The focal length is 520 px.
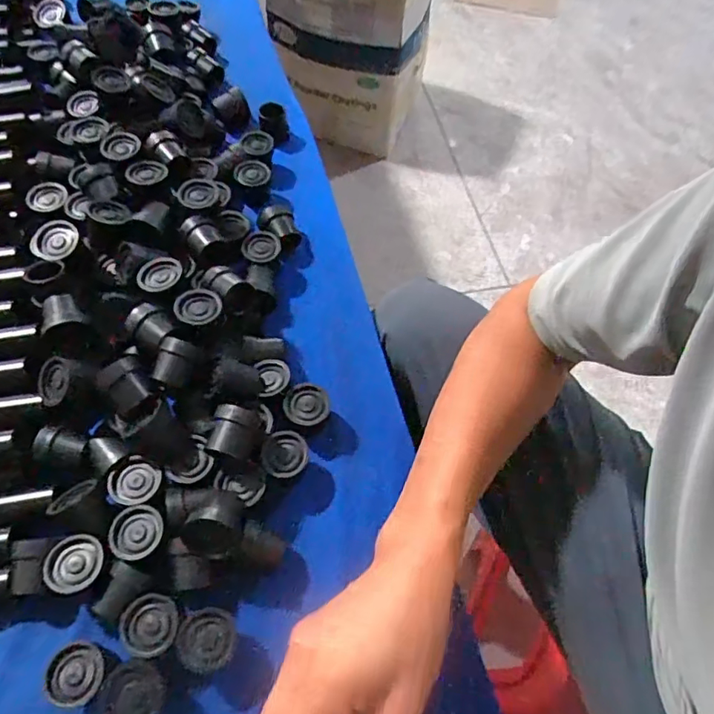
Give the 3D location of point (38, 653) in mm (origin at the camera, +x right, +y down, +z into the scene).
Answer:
(-206, 192, 340)

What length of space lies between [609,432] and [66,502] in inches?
18.01

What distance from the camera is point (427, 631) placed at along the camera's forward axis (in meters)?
0.29

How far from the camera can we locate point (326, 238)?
1.755 feet

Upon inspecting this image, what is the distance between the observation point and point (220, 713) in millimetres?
334

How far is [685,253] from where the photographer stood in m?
0.28

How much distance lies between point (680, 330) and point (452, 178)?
4.548 ft

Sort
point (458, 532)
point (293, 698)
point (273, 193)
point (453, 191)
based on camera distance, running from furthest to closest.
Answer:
point (453, 191)
point (273, 193)
point (458, 532)
point (293, 698)

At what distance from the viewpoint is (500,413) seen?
1.220 ft

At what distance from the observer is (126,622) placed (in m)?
0.33

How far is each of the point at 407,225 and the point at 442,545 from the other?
1261 millimetres

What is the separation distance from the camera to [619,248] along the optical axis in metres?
0.33

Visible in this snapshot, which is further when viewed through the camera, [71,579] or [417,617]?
[71,579]

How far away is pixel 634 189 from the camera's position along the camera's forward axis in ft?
5.40

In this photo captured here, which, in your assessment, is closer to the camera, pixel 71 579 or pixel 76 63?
pixel 71 579

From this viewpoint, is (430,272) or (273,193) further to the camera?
(430,272)

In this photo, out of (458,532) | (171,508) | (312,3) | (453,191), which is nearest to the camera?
(458,532)

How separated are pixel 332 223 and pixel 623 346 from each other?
331mm

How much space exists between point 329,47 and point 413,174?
41.2 centimetres

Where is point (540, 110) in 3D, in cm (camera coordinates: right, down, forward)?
(58.3, -78.3, 166.6)

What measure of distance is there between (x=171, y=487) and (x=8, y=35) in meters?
0.54

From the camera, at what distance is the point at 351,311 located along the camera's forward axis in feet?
1.63

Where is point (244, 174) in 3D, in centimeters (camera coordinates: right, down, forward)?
(-11.0, -17.8, 51.2)
